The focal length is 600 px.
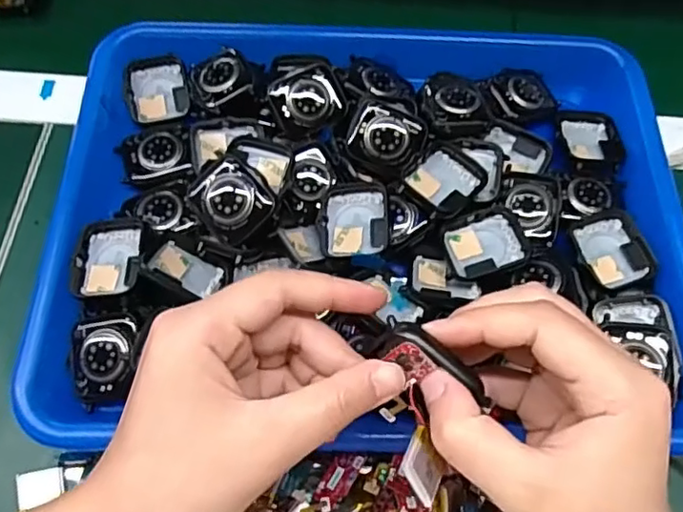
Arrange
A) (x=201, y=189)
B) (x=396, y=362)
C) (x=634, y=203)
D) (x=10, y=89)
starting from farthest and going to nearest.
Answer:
(x=10, y=89), (x=634, y=203), (x=201, y=189), (x=396, y=362)

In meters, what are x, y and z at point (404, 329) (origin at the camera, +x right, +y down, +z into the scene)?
(0.023, 0.027, 0.219)

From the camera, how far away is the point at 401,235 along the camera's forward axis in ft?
1.02

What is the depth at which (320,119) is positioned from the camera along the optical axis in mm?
338

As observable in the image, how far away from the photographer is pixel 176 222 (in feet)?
1.06

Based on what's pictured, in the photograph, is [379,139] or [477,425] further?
[379,139]

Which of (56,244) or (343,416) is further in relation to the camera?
(56,244)

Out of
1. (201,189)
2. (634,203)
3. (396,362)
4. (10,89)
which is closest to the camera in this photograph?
(396,362)

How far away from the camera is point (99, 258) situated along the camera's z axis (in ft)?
1.01

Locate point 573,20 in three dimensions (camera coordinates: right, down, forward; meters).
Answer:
(0.719, -0.729, 1.833)

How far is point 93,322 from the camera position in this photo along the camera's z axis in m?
0.30

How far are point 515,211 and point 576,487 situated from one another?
0.515 ft

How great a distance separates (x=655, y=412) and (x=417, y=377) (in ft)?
0.26

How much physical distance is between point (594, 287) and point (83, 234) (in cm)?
26.2

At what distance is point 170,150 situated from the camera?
0.34 meters

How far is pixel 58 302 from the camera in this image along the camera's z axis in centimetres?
29.6

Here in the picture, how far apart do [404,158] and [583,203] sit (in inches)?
4.03

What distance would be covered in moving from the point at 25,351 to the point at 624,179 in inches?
12.83

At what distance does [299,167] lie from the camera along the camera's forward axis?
0.32 metres

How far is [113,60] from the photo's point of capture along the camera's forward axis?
1.144ft

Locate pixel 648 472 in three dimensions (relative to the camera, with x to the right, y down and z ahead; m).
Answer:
(0.102, 0.072, 0.201)

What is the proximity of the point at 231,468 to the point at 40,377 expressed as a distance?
0.13 metres

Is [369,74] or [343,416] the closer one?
[343,416]
